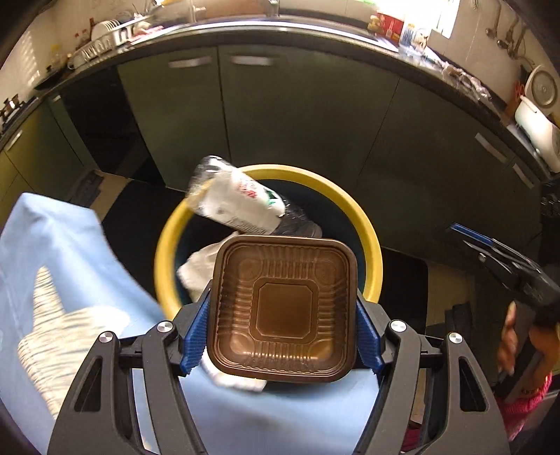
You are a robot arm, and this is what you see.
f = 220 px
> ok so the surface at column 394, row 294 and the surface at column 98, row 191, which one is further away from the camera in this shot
The surface at column 98, row 191 is further.
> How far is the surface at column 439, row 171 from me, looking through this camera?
Somewhere near 48.4 cm.
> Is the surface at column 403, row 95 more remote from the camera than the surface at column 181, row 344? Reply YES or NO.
YES
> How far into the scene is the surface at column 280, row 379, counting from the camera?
8.0 cm, roughly.
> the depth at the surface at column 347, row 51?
Looks like 31.4 cm.
